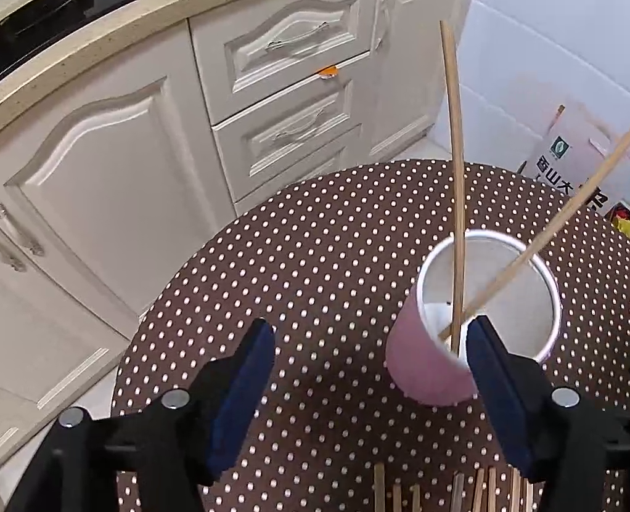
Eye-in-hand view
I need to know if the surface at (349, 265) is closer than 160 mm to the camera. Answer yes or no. No
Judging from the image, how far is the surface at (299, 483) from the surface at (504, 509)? It's about 145 mm.
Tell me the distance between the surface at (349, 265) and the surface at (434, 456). About 160 mm, straight-line.
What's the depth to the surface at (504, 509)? Its depth is about 202 mm.
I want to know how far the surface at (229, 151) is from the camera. Roughly 694 mm.
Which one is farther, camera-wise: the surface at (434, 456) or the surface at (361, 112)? The more distant is the surface at (361, 112).
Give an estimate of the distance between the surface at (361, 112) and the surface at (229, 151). Just about 378 mm.
